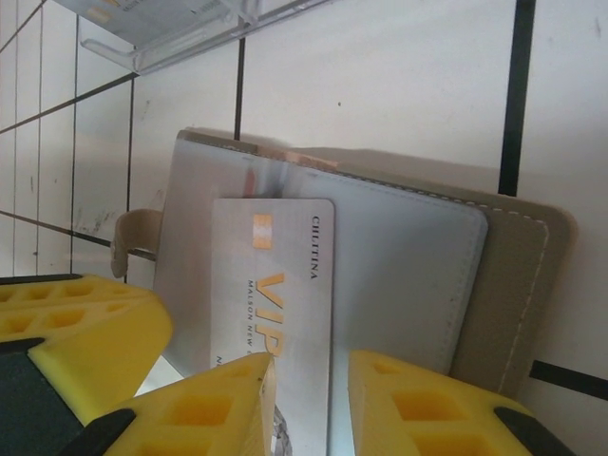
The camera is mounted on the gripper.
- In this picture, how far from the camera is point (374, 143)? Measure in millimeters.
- 106 mm from the camera.
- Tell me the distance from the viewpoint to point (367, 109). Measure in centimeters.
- The camera is 10.8 cm from point (367, 109).
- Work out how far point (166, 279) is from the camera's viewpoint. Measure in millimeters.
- I'd say 166 mm.
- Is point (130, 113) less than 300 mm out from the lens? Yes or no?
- Yes.
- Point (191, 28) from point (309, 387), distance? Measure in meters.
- It's about 0.156 m.
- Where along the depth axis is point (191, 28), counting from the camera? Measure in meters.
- Maybe 0.166 m.
